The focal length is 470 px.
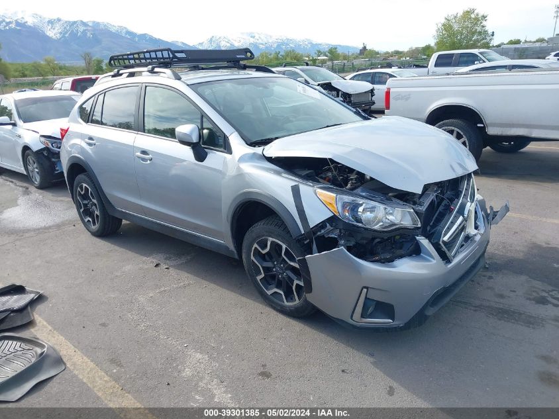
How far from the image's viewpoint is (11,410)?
291 centimetres

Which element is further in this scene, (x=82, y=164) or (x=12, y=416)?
(x=82, y=164)

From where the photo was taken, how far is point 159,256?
5.11m

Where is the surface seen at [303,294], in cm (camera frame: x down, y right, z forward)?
(63, 18, 348)

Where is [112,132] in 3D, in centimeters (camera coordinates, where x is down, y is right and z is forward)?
(-82, -177, 496)

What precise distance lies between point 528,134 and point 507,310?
4.10 m

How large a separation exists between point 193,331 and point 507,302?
249 centimetres

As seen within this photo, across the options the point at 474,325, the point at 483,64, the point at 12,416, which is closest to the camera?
the point at 12,416

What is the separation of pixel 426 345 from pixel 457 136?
5121mm

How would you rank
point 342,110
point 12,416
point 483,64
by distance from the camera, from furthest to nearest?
point 483,64, point 342,110, point 12,416

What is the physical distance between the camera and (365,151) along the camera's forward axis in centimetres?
331

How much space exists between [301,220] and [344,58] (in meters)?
74.3

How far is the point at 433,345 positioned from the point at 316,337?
821 millimetres

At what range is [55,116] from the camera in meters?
9.04

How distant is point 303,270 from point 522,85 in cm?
523

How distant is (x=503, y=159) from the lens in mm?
8380

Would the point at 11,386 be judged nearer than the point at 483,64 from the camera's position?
Yes

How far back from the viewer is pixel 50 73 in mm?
65023

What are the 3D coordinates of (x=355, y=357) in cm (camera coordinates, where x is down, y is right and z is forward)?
(102, 52, 322)

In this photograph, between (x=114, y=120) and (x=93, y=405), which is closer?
(x=93, y=405)

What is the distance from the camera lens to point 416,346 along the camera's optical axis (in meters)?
3.28

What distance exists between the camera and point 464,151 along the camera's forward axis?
3.84 m

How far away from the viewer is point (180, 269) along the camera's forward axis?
15.6 feet
